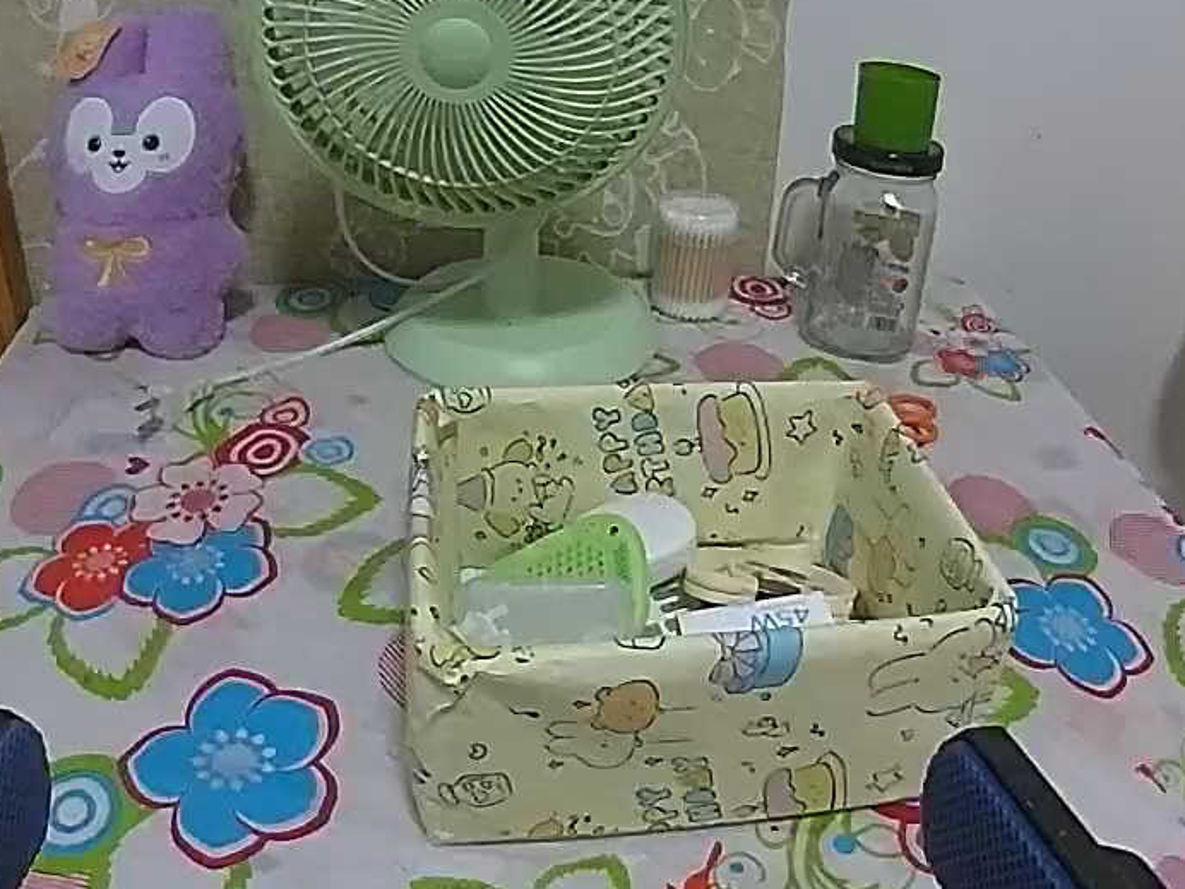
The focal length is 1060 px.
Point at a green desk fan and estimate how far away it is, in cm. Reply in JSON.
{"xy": [470, 79], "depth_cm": 48.2}
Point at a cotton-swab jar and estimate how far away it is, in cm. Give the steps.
Pixel: (696, 254)
Endpoints: (690, 320), (699, 193)
Apparent span = sqrt((699 - 690)^2 + (320 - 193)^2) = 127 px
Actual span ≈ 8.7 cm
Depth = focal length * actual span / apparent span = 1060 * 8.7 / 127 = 72.6 cm
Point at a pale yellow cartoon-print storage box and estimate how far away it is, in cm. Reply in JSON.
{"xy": [709, 747], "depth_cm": 32.3}
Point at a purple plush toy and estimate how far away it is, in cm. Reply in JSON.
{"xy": [139, 182], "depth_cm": 62.4}
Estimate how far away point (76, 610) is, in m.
0.458
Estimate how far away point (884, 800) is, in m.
0.351
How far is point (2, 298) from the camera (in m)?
0.712
